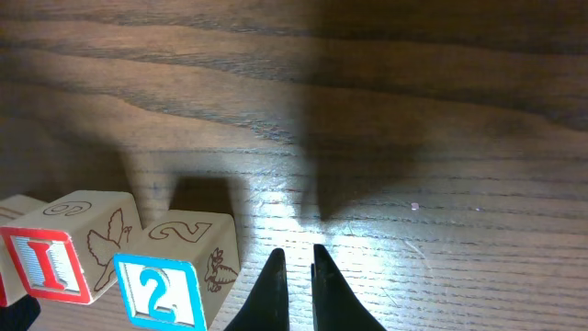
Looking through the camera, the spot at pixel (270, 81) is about 96 millimeters away.
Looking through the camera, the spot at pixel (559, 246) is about 93 millimeters away.
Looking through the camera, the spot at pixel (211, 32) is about 95 millimeters away.
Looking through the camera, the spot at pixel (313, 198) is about 105 millimeters away.
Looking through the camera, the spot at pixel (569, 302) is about 98 millimeters away.
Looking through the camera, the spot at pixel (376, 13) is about 83 millimeters away.
